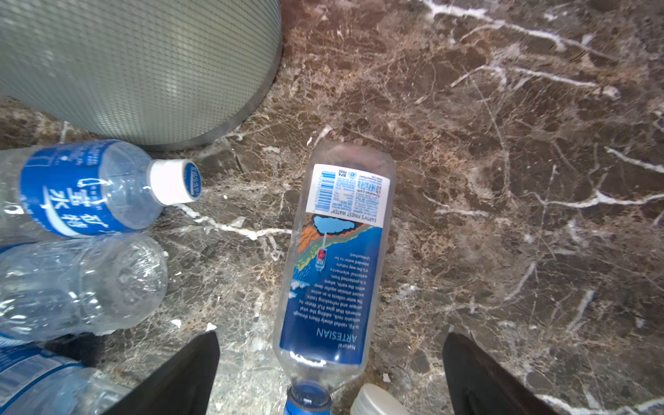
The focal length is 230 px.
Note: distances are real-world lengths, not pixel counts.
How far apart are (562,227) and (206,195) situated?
32.2 centimetres

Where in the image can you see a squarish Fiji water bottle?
[337,258]

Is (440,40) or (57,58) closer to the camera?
(57,58)

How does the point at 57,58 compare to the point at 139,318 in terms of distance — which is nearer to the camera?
the point at 57,58

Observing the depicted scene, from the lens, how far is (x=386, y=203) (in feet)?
0.481

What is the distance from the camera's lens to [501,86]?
0.228 meters

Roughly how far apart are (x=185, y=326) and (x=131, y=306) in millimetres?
50

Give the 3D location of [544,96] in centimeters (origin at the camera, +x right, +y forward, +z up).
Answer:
(21.0, 22.7, 10.8)

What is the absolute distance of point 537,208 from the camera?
0.696 ft

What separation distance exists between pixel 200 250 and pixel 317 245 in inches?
4.78

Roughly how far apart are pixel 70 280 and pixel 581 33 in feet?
1.543

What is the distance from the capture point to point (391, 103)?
0.732 ft

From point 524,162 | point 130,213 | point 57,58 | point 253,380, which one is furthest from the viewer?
point 524,162

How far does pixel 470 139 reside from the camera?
0.220 metres

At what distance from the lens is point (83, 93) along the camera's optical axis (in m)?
0.131

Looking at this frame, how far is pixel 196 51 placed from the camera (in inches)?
5.56

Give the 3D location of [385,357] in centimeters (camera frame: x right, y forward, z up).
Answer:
(4.7, 19.2, -11.1)

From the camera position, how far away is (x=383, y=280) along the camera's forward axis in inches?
7.92
